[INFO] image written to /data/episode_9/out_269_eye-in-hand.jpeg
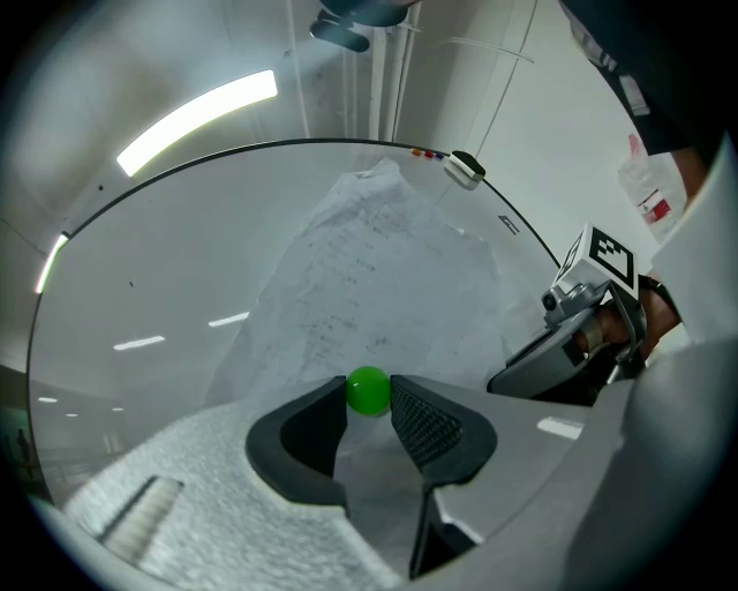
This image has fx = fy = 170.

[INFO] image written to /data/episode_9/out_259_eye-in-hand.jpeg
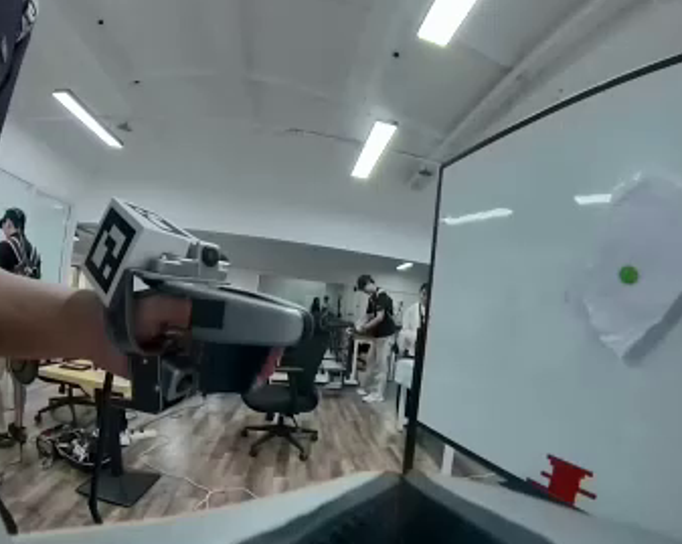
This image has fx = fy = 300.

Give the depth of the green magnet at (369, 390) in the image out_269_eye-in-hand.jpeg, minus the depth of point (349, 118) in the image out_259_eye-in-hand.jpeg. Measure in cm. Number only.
-417.6
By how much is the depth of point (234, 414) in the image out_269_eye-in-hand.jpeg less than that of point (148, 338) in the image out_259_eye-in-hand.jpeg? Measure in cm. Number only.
13.7
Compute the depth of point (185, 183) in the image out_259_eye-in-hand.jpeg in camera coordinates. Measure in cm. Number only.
505.0
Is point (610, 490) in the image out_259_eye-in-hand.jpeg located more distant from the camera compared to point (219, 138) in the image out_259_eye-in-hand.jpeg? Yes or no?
No.
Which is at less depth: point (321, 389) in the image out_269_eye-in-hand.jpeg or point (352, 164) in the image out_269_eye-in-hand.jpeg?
point (321, 389) in the image out_269_eye-in-hand.jpeg
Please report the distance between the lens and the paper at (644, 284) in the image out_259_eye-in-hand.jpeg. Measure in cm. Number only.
36.6
